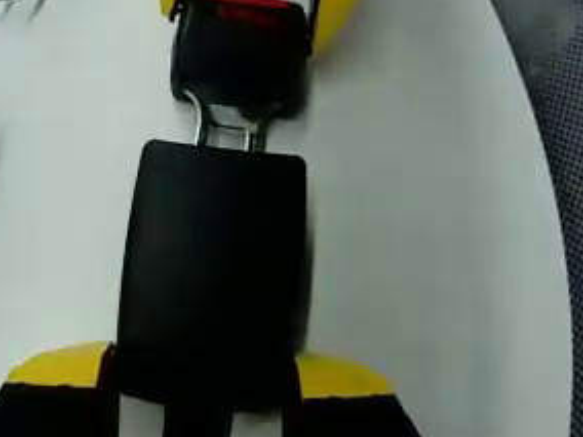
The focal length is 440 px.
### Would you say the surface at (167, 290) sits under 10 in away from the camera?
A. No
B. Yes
B

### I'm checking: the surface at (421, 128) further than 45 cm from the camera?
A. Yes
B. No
B

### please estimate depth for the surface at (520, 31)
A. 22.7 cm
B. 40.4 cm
A

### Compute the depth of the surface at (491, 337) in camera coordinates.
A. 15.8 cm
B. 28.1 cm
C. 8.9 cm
A

